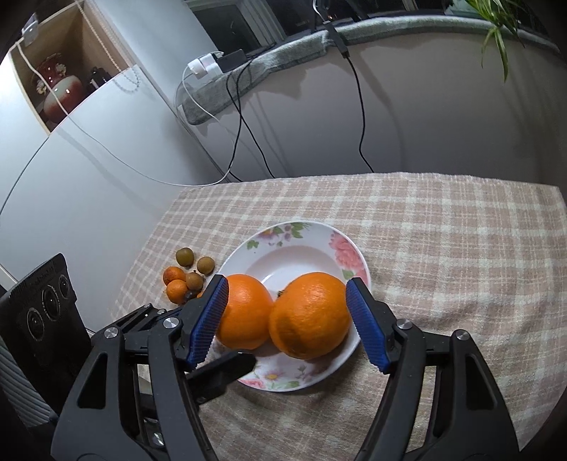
### Camera-to-spot at pixel (x=264, y=100) range, in cm? A rough figure will do.
about 41 centimetres

### Is the spot at pixel (x=226, y=346) nearer to the camera than the spot at pixel (x=351, y=215), or the other way round?
the spot at pixel (x=226, y=346)

### Check: the spot at pixel (x=454, y=172) nearer than 15 centimetres to camera?
nope

